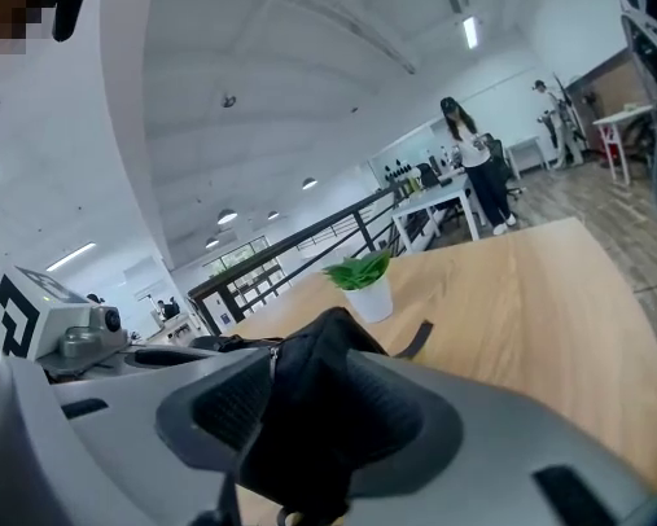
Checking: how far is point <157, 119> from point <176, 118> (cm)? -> 32.0cm
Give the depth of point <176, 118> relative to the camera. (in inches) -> 82.1in
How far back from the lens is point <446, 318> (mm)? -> 339mm
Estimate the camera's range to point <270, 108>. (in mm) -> 3080mm
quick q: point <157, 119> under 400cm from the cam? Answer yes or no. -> yes
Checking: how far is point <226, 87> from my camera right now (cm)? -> 208.8cm
